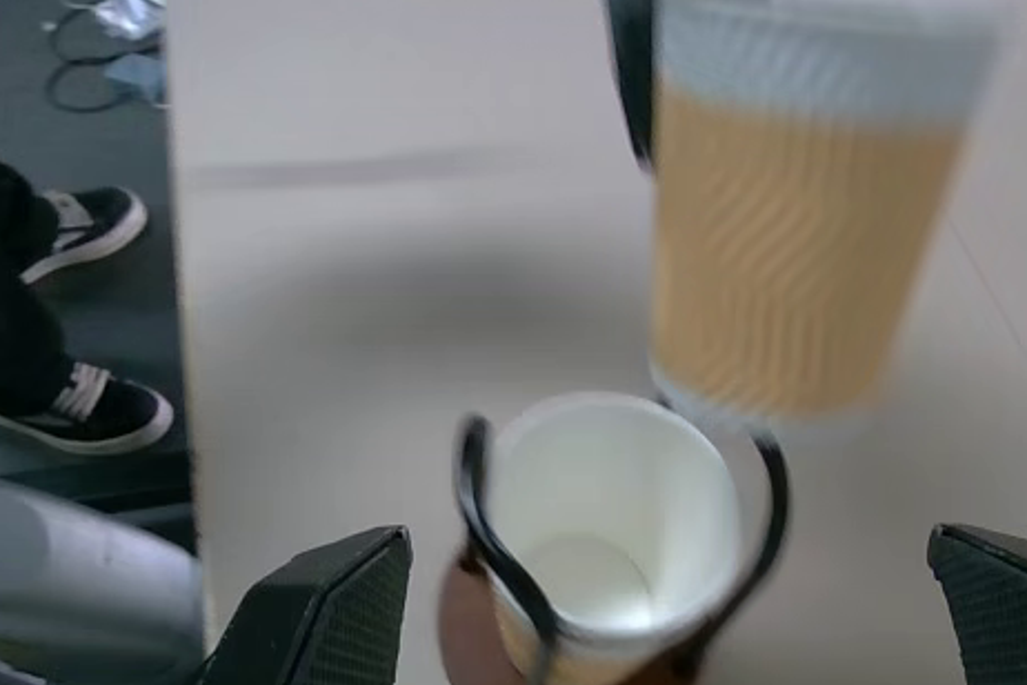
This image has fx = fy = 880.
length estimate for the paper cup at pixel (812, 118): 8.9 cm
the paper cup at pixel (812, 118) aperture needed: 5.6 cm
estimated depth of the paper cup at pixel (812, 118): 15.7 cm
